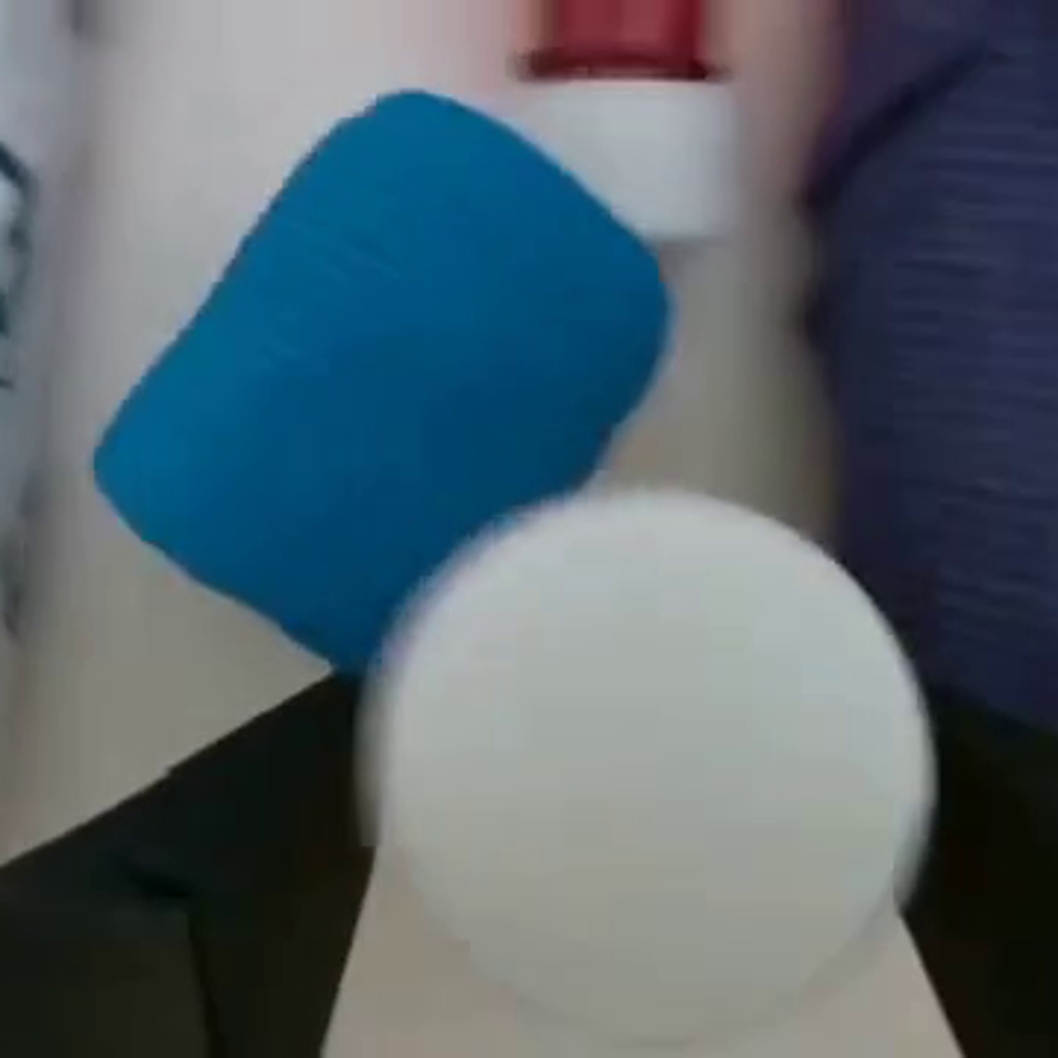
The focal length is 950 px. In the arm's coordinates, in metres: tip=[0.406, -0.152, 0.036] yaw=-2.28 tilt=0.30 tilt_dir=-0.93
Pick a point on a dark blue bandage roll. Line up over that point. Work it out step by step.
Dark blue bandage roll: at (318, 407)
Where the gripper would land: (614, 698)
Error right in the picture: about -0.031 m
Error up in the picture: about 0.031 m
Picture right, in the arm's axes = (cos(yaw), sin(yaw)) = (cos(-2.28), sin(-2.28)) = (-0.651, -0.759)
Picture up, in the arm's axes = (-sin(yaw), cos(yaw)) = (0.759, -0.651)
Move = error right * picture right + error up * picture up = -0.031 * (-0.651, -0.759) + 0.031 * (0.759, -0.651) = (0.044, 0.003) m
Target = tip + move = (0.406, -0.152) + (0.044, 0.003) = (0.450, -0.149) m
Length of the move = sqrt(0.044^2 + 0.003^2) = 0.044 m
Lined up before the move (within 0.02 m)? 0.044 >= 0.02, so no
